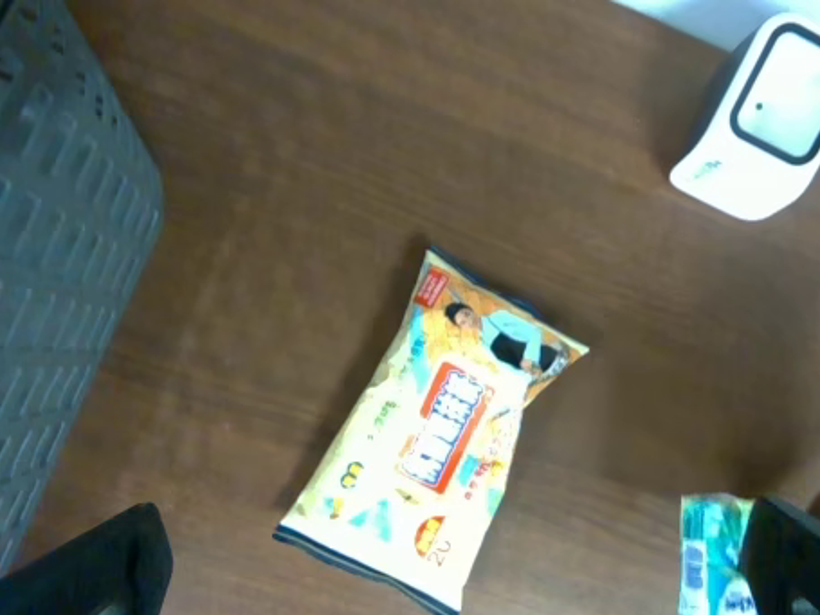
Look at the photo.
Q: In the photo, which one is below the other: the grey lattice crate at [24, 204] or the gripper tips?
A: the gripper tips
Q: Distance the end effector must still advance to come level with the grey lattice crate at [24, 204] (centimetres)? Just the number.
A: 15.7
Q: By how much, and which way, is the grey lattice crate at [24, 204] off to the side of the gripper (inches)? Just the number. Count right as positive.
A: -6.8
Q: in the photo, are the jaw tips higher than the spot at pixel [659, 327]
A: no
